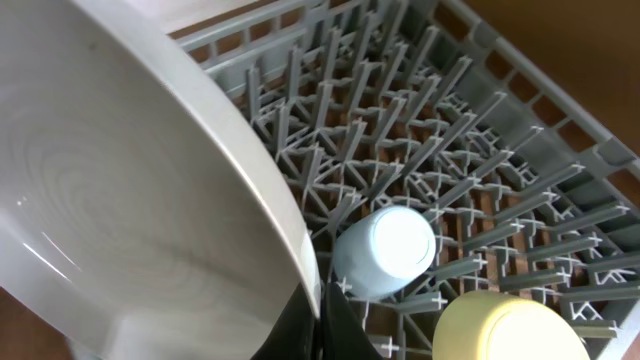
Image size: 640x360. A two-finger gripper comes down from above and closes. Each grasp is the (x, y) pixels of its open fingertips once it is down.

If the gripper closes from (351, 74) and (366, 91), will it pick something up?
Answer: Yes

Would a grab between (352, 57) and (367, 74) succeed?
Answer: No

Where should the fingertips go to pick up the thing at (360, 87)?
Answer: [[351, 72], [365, 93]]

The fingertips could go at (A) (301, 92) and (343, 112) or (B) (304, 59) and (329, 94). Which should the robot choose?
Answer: A

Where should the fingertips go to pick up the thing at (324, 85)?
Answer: [[304, 103], [337, 109]]

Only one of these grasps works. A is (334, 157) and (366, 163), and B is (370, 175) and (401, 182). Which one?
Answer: B

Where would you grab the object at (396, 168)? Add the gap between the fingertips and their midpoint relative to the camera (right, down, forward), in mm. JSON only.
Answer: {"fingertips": [[358, 173], [413, 185]], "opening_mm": 57, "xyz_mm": [69, 1, 324]}

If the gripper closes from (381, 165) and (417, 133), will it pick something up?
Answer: No

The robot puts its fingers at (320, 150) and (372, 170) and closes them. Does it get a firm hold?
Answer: No

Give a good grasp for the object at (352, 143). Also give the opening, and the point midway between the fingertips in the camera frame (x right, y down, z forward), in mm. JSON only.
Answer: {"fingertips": [[333, 132], [371, 146]], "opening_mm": 42, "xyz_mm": [37, -41, 337]}

